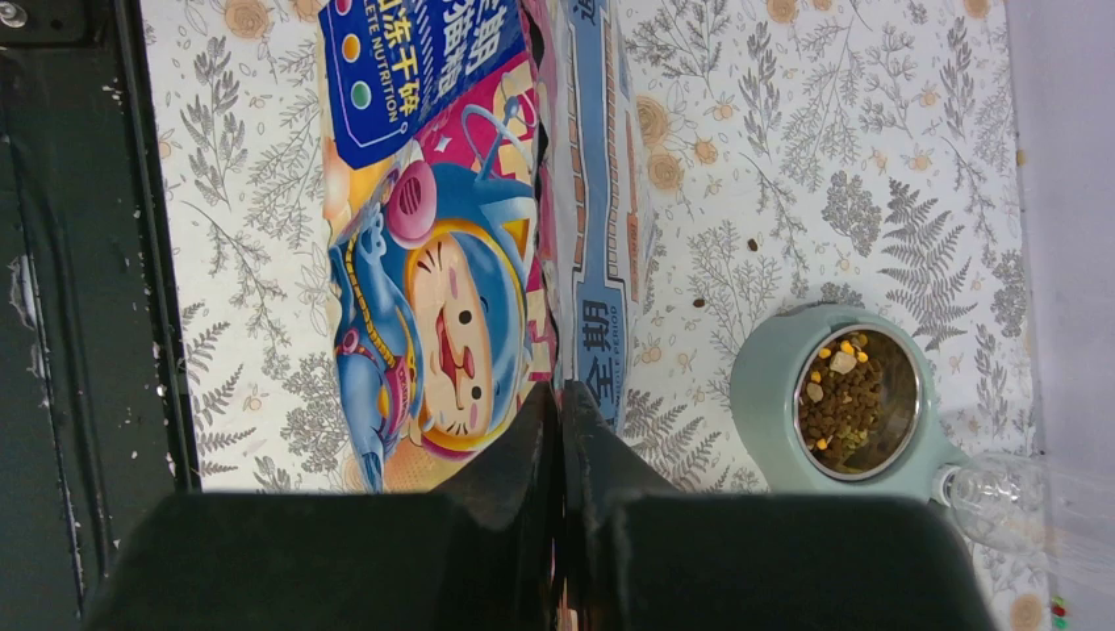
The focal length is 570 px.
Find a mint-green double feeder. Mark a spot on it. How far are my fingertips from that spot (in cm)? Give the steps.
Where the fingertips would meet: at (559, 392), depth ~ 14.9 cm
Mint-green double feeder: at (892, 466), depth ~ 44.0 cm
Ahead = object depth - fingertip depth = 44.0 - 14.9 = 29.1 cm
Right of the fingertips ~ 25.8 cm
Down from the fingertips ~ 9.4 cm
Distance = sqrt(ahead**2 + right**2 + down**2) = sqrt(29.1**2 + 25.8**2 + 9.4**2) = 40.0 cm
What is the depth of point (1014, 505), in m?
0.407
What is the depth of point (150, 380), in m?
0.362
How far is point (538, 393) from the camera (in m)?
0.130
